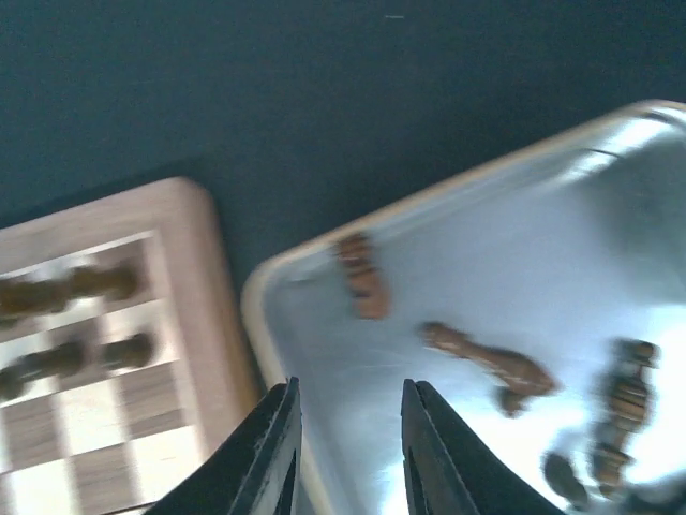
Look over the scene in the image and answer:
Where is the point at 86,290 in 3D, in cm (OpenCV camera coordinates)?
(-10.5, 1.3, 17.4)

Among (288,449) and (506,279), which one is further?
(506,279)

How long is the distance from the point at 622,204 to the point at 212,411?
21.3 centimetres

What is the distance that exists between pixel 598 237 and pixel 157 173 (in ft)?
0.744

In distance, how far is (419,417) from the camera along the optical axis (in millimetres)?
79

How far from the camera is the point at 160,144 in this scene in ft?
0.748

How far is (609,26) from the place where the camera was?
8.27 inches

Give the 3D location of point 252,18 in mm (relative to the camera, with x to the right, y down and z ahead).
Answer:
(-48, -132, 229)

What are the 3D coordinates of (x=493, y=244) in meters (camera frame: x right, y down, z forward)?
(0.075, -0.007, 0.203)

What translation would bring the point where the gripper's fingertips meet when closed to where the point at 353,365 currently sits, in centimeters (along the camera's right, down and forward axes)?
(0.4, 1.9, 11.0)

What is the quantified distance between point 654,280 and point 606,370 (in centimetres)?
4.8

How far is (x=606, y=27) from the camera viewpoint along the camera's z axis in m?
0.210

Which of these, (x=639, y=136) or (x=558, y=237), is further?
(x=558, y=237)

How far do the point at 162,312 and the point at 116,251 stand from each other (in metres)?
0.038

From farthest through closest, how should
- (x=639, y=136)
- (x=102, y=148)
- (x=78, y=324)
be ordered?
(x=102, y=148), (x=78, y=324), (x=639, y=136)

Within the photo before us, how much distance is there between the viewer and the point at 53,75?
0.782 ft

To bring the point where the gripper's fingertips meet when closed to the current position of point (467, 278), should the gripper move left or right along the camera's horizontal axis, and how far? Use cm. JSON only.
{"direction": "right", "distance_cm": 6.0}

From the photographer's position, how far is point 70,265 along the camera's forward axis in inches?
7.90

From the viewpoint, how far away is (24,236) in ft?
0.671

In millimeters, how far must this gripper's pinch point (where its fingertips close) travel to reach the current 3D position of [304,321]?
116

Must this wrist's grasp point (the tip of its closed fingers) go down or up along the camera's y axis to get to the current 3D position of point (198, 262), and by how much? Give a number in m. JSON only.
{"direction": "up", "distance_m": 0.032}

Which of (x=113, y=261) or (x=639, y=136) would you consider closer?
(x=639, y=136)

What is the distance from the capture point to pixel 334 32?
0.224 metres

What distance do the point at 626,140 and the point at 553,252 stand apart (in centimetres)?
5.9

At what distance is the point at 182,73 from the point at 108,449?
19.5 centimetres

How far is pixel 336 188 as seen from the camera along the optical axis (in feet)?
0.709

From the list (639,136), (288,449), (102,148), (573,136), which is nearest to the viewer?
(288,449)
